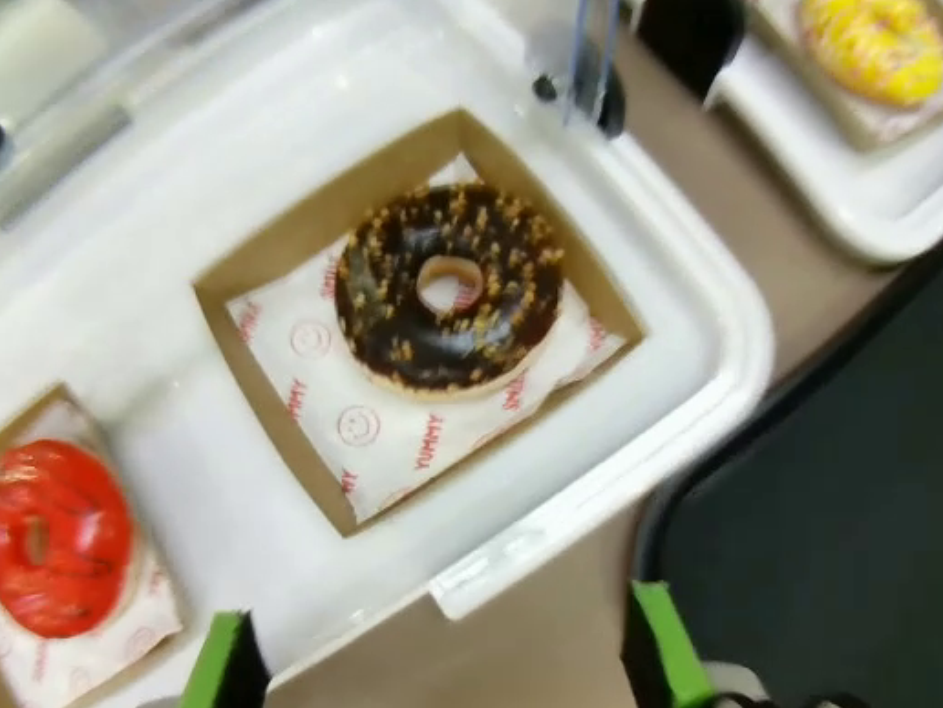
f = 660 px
Question: Does moving the crumb-topped chocolate donut at 479,235 rightward, as the camera sees it, eat into the gap between it and the red-glazed donut at 53,513?
Answer: No

Question: To tow the red-glazed donut at 53,513 toward the nearer side edge of the picture, do you pull it right?
Answer: No

